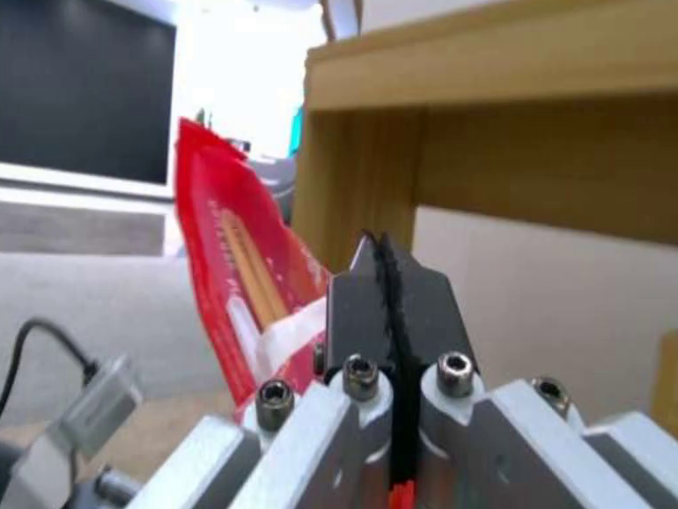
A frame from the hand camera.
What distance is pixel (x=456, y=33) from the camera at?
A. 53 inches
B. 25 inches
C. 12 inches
B
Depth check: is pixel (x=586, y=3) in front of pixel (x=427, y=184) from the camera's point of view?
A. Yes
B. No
A
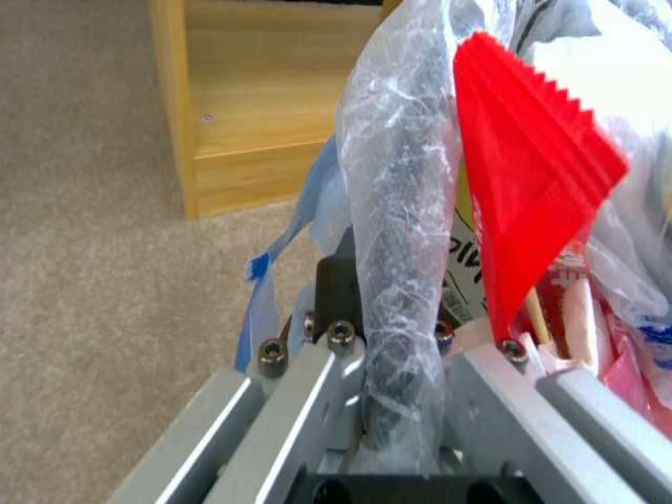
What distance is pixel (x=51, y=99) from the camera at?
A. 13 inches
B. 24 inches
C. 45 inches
B
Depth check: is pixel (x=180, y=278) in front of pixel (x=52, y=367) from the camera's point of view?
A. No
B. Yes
A
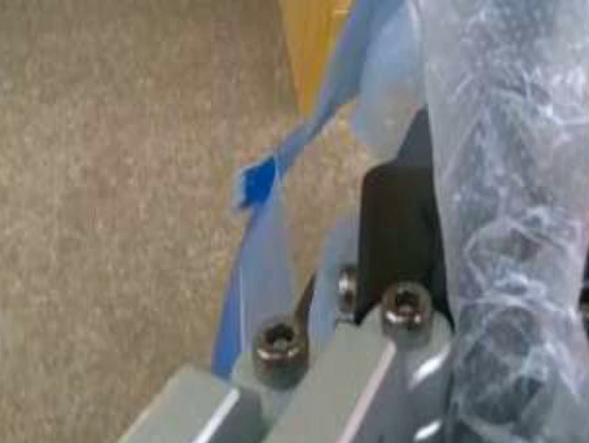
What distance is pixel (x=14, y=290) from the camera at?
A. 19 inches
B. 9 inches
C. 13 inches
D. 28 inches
A
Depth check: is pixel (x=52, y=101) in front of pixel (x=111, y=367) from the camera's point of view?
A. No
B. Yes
A
